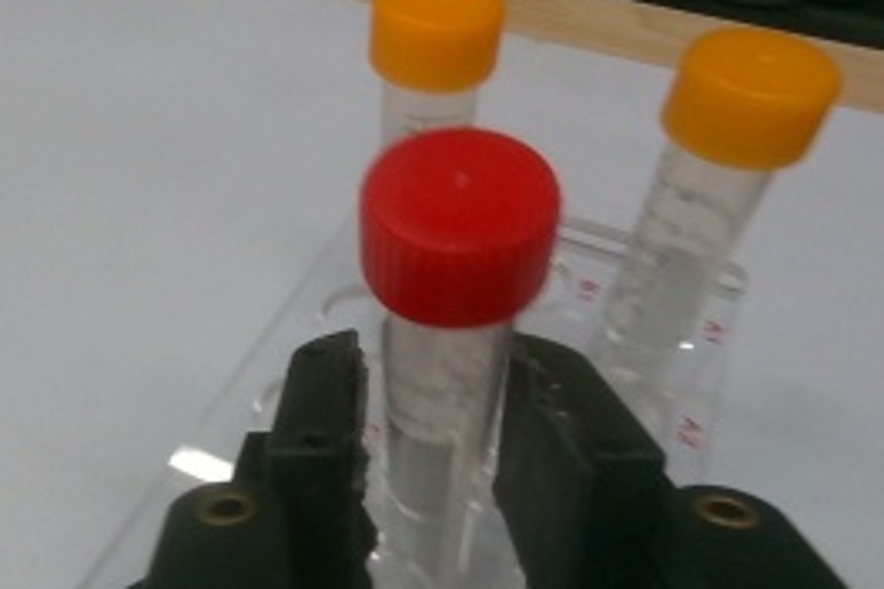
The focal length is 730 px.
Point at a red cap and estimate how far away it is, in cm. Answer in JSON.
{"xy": [463, 185], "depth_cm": 6.1}
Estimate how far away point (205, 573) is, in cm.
6.2
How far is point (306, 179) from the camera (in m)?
0.272
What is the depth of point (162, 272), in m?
0.243
